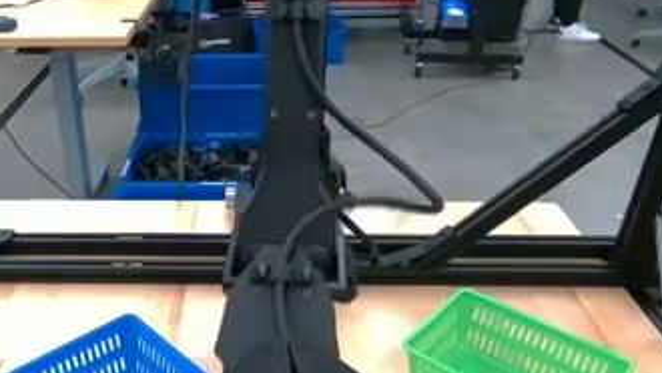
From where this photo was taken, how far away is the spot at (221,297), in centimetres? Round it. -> 67 centimeters
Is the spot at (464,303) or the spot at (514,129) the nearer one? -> The spot at (464,303)
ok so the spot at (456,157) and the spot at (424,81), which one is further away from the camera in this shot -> The spot at (424,81)
